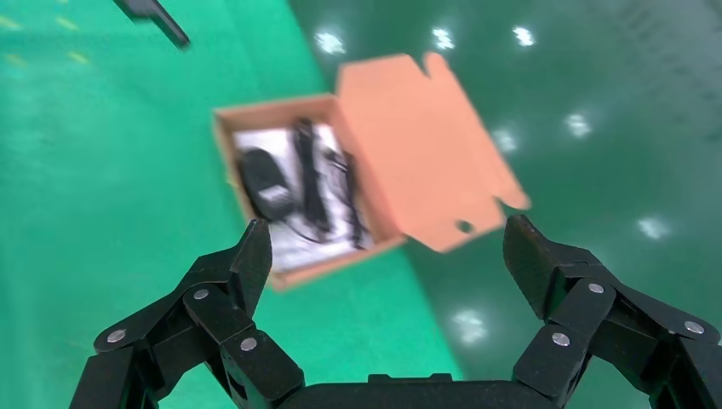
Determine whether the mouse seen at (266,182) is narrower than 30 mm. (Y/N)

N.

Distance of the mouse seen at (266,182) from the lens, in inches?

19.3 in.

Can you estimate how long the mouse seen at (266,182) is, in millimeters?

107 mm.

